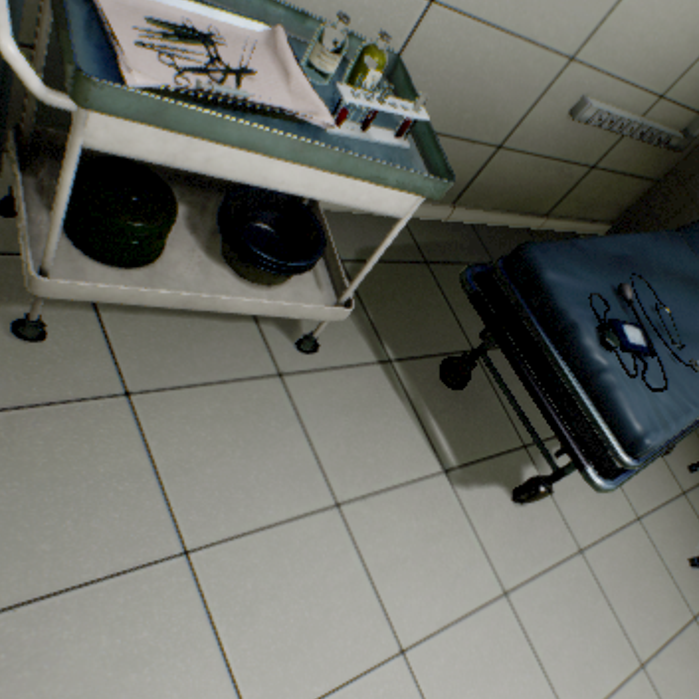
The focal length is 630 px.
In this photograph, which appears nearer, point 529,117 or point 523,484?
point 523,484

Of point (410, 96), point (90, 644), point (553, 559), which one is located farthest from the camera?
point (553, 559)

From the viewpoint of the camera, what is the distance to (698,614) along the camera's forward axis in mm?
2571

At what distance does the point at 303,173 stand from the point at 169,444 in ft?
2.85

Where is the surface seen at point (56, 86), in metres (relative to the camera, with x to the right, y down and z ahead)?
(-0.78, -0.71, 2.00)

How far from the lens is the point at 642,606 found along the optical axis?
244cm

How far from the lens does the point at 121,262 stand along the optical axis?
1883 millimetres

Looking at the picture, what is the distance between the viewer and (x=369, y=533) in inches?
80.9

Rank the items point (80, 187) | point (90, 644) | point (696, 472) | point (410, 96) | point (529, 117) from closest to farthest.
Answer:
point (90, 644) → point (80, 187) → point (410, 96) → point (529, 117) → point (696, 472)

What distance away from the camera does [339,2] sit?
2.09 meters

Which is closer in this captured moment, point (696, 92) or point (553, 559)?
point (553, 559)

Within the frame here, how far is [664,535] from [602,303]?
1484 millimetres

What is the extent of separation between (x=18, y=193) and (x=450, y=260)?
1.90 m

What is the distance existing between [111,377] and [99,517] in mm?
432

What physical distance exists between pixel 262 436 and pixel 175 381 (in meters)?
0.31

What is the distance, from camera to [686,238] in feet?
8.89

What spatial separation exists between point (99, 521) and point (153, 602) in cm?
25

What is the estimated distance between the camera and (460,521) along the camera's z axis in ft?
7.40

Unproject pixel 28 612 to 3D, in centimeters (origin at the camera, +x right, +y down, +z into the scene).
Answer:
(-71, 61, 154)

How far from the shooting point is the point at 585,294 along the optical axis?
1.94 m

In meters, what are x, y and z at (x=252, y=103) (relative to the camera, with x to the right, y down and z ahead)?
(-0.20, -0.53, 1.52)

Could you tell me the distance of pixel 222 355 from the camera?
220 centimetres
